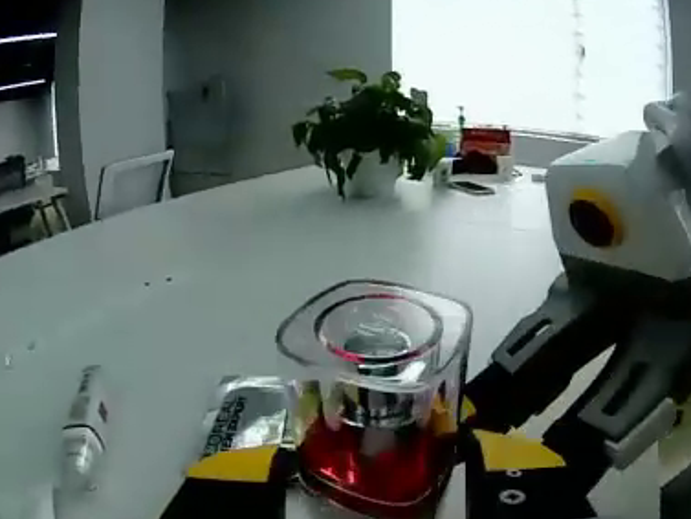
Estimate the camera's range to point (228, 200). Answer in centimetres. 101.8 centimetres
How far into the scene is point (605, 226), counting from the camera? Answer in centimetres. 12.0 centimetres
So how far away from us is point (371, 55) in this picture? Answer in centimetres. 235.5 centimetres
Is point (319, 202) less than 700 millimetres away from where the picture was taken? no
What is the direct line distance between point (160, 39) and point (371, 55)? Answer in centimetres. 163.1 centimetres
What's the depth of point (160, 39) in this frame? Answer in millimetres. 2384 millimetres
